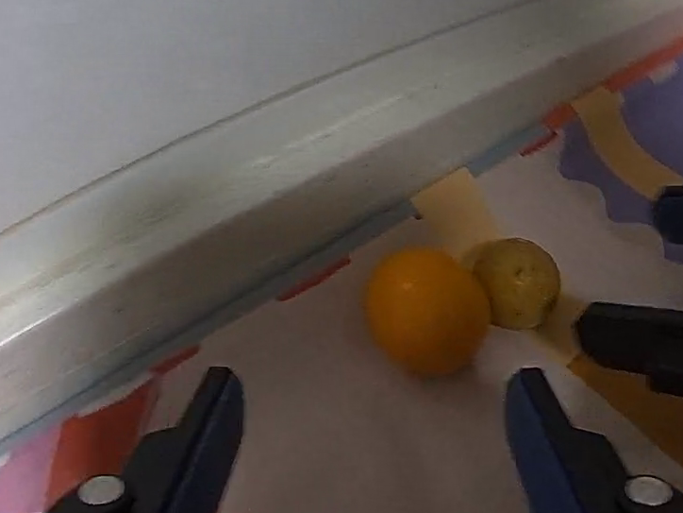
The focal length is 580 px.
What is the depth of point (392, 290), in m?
0.157
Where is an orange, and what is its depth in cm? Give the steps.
Location: (424, 304)
Endpoints: (379, 264), (472, 358)
Size in pixels = √((472 − 379)² + (358 − 264)²) = 132 px
Real size ≈ 3.7 cm
Depth = focal length × real size / size in pixels = 580 × 3.7 / 132 = 16.3 cm
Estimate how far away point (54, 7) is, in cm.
10.5
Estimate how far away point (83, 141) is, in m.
0.128
